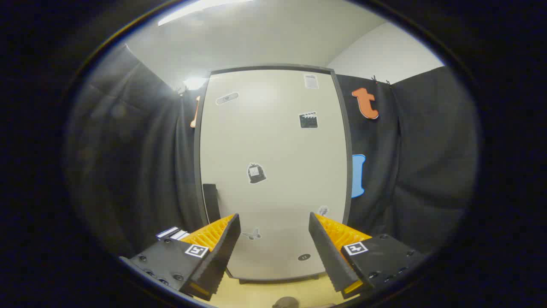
Say the depth of the shoe cabinet at [273, 171].
29.8 centimeters

From the camera, how far is the dark vertical handle at [211, 202]?
27.0 centimeters

What's the spatial distance between the shoe cabinet at [273, 171] and the spot at pixel [173, 199]?
81.5 centimeters

